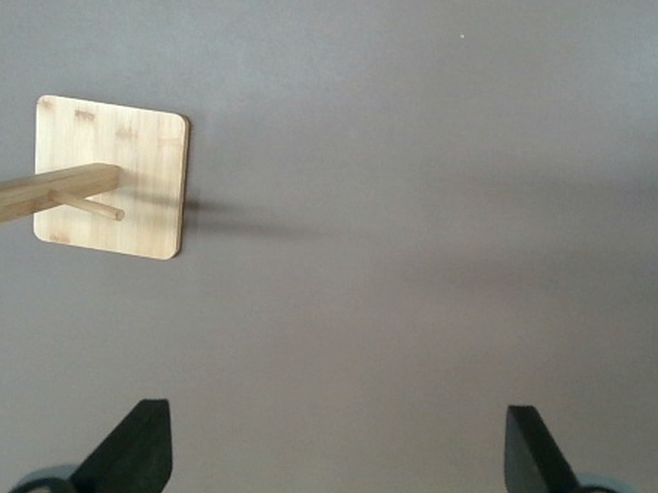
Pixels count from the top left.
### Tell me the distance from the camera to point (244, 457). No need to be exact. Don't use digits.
Seven hundred millimetres.

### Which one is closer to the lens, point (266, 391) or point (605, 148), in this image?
Point (605, 148).

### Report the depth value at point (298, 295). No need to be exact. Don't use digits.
Six hundred forty-five millimetres.

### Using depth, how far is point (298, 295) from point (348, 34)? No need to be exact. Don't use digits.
Two hundred eighty-six millimetres.

